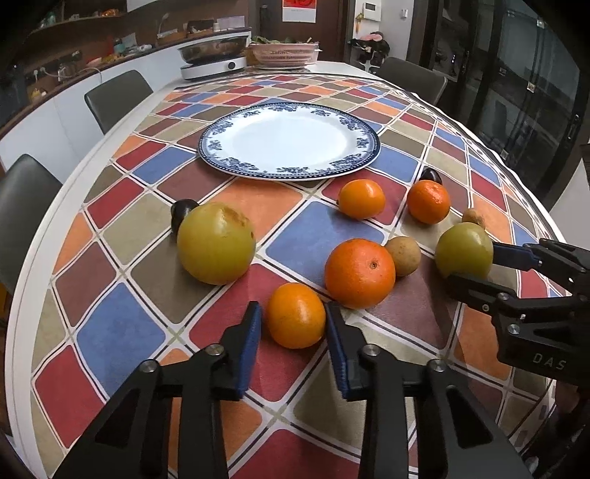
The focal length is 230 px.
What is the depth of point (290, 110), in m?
0.302
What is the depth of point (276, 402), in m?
0.101
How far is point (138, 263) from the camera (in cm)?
14.9
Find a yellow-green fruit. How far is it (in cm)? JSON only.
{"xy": [216, 243], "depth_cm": 11.3}
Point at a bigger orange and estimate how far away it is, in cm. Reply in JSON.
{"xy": [360, 273], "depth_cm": 11.2}
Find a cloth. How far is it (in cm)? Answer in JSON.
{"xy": [122, 332], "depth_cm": 11.6}
